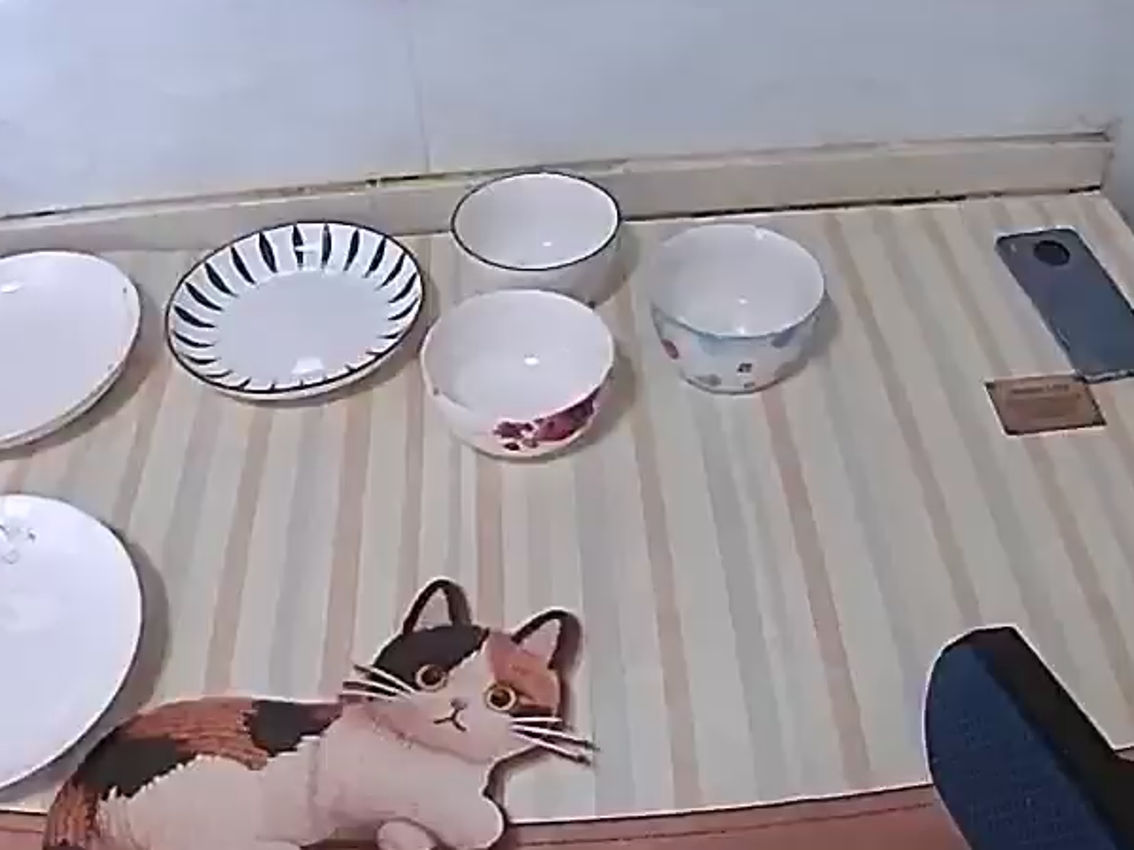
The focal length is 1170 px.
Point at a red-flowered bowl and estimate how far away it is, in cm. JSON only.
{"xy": [517, 373], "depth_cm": 72.6}
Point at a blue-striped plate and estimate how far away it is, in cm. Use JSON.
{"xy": [296, 311], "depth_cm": 81.4}
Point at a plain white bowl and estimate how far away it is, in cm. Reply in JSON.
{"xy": [538, 235], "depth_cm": 82.1}
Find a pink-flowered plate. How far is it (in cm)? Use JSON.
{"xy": [27, 353], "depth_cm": 80.6}
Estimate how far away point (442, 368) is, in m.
0.72
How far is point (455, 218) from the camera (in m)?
0.80
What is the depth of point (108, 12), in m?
0.76
